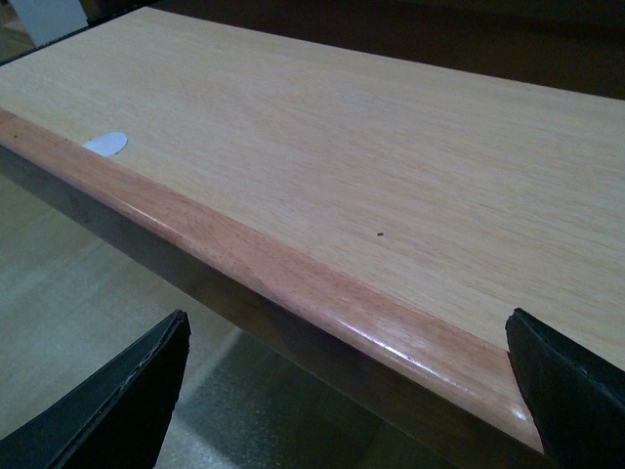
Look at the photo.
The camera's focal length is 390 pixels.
**Question:** the depth at the spot at (191, 226), in millimeters? Reply in plain English.
**Answer:** The depth of the spot at (191, 226) is 143 millimetres.

**Question:** Of the two, the spot at (412, 152) and the spot at (568, 267), which is closest to the camera? Reply in plain English.
**Answer:** The nearer to the camera, of the spot at (412, 152) and the spot at (568, 267), is the spot at (568, 267).

**Question:** The spot at (223, 190) vs the spot at (407, 376), which is nearer the lens? Reply in plain English.
**Answer:** For the spot at (223, 190) versus the spot at (407, 376), closer to the camera is the spot at (407, 376).

**Question:** I'm wondering how far the spot at (223, 190) is from the spot at (169, 396). [millimeters] Reply in plain English.
**Answer:** In the real scene, the spot at (169, 396) and the spot at (223, 190) are separated by 113 millimetres, point to point.

**Question:** What is the direct line distance between the spot at (412, 152) and the spot at (568, 267), in millimeters? Reply in plain English.
**Answer:** The segment joining the spot at (412, 152) and the spot at (568, 267) has a length of 87 millimetres.

**Question:** Estimate how far from the lens the spot at (185, 88) is. [millimeters] Reply in plain English.
**Answer:** In camera coordinates, the spot at (185, 88) has a depth of 259 millimetres.

**Question:** Depth reading at the spot at (169, 396), in millimeters? Reply in plain English.
**Answer:** The distance from the camera to the spot at (169, 396) is 89 millimetres.

